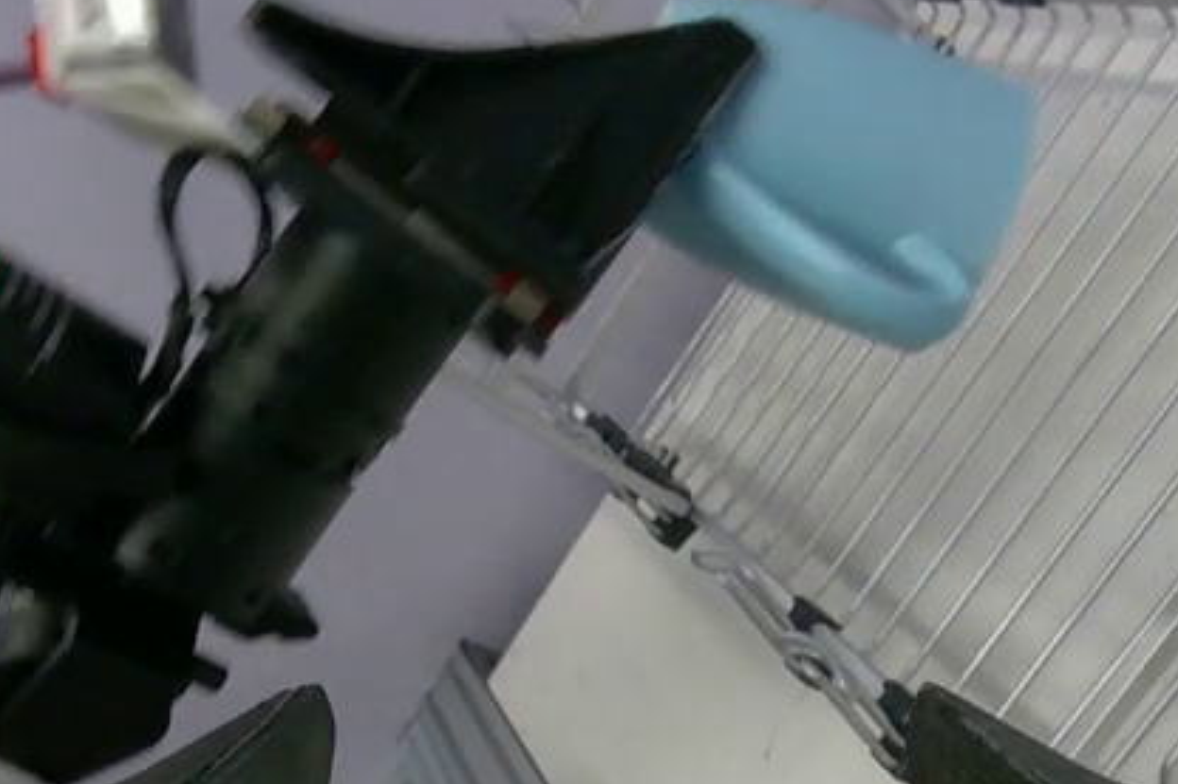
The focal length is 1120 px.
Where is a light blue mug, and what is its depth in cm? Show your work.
Pixel: (856, 182)
Endpoints: (768, 292), (872, 28)
Size in pixels = √((872 − 768)² + (292 − 28)²) = 284 px
True size ≈ 7.5 cm
Distance = focal length × true size / size in pixels = 1120 × 7.5 / 284 = 29.6 cm
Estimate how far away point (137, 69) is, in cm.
27.1
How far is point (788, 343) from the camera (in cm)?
66.1
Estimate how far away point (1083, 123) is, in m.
0.545
